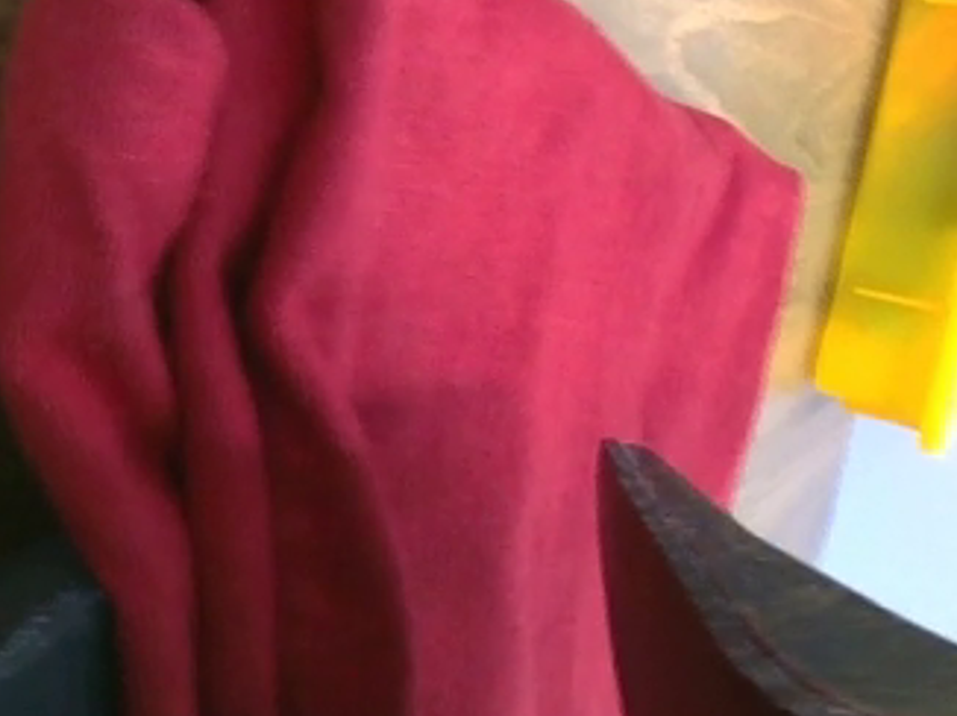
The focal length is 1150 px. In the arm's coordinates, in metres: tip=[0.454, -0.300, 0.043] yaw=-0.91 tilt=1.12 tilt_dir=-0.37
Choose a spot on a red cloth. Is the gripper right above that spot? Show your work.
Red cloth: pixel (350, 236)
Going straight down, the gripper lands at: (415, 467)
Error right in the image: about -0.015 m
Error up in the image: about 0.037 m
Image right, in the arm's axes = (cos(yaw), sin(yaw)) = (cos(-0.91), sin(-0.91)) = (0.614, -0.790)
Image up, in the arm's axes = (-sin(yaw), cos(yaw)) = (0.790, 0.614)
Move = error right * image right + error up * image up = -0.015 * (0.614, -0.790) + 0.037 * (0.790, 0.614) = (0.020, 0.035) m
New position = tip + move = (0.454, -0.300) + (0.020, 0.035) = (0.474, -0.265) m
Distance to move = sqrt(0.020^2 + 0.035^2) = 0.040 m
Lined up (within 0.02 m)? 0.040 >= 0.02, so no
